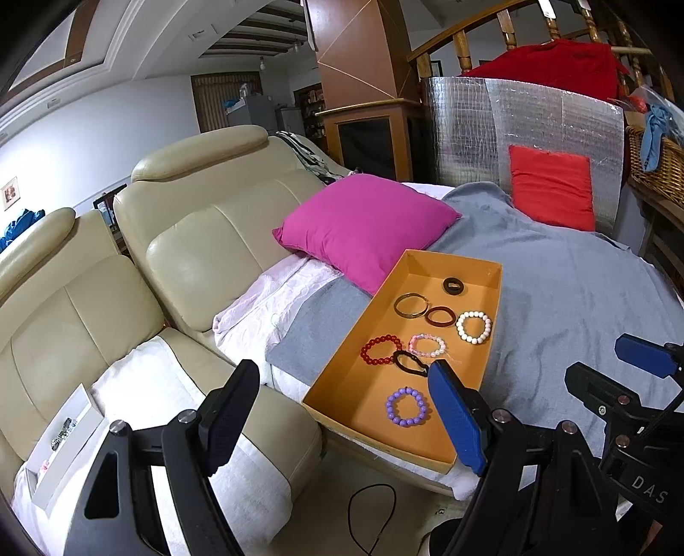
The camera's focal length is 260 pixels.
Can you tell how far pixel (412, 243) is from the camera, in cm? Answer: 55.4
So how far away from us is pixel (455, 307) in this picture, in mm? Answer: 437
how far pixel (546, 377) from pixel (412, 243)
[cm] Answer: 38.4
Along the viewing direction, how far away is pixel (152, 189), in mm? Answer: 571
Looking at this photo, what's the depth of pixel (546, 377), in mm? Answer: 287
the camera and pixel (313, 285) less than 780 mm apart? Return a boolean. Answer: true
